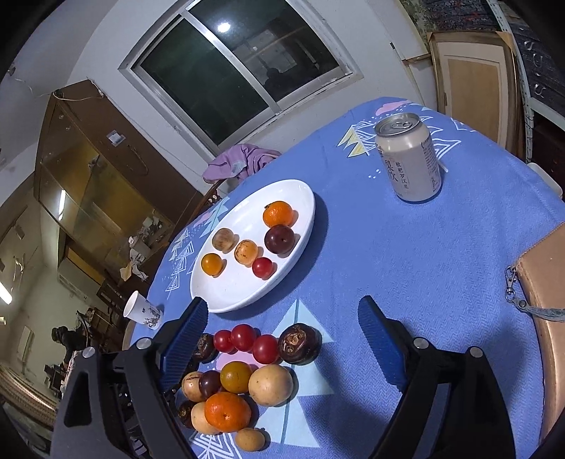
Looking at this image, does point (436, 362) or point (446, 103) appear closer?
point (436, 362)

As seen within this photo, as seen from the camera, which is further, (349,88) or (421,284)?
(349,88)

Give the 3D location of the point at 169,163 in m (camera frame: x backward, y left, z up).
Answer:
(-1.368, 0.840, 0.570)

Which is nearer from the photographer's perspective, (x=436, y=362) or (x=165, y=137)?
(x=436, y=362)

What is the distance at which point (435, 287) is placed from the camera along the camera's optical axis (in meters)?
0.153

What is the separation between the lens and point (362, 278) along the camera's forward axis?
0.211 meters

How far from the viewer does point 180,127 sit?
1.260 meters

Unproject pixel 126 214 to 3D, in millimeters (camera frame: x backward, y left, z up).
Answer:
(-1304, 1174, 199)

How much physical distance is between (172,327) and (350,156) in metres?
0.377

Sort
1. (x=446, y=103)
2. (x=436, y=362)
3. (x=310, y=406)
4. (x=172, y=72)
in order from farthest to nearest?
(x=172, y=72)
(x=446, y=103)
(x=310, y=406)
(x=436, y=362)

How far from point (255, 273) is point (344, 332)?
142mm

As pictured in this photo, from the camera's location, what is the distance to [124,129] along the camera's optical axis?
1043 millimetres

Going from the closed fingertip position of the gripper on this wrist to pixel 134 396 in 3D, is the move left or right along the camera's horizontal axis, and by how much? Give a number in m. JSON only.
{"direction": "left", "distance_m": 0.046}

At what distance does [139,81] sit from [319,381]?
1.825 m

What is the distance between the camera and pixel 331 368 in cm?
16.8

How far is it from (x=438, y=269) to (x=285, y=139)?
4.360ft

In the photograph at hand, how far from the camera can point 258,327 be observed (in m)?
0.253

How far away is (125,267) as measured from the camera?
1.575 meters

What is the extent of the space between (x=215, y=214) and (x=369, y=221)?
0.460 metres

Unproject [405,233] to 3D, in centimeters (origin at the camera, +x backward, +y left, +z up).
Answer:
(-20.9, -13.1, 0.8)

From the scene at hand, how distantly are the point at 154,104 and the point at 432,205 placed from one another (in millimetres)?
1640

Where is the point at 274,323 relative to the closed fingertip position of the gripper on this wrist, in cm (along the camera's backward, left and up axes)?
(-11.3, 1.2, -6.1)

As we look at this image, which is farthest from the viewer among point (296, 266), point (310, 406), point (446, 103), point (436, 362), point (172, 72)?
point (172, 72)

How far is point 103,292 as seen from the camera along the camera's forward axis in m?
1.479

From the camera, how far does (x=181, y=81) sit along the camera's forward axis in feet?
3.603

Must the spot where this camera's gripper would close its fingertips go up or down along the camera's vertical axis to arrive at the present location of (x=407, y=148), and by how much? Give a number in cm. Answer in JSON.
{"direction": "up", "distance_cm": 12.6}

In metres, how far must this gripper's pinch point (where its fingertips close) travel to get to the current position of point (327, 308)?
0.102
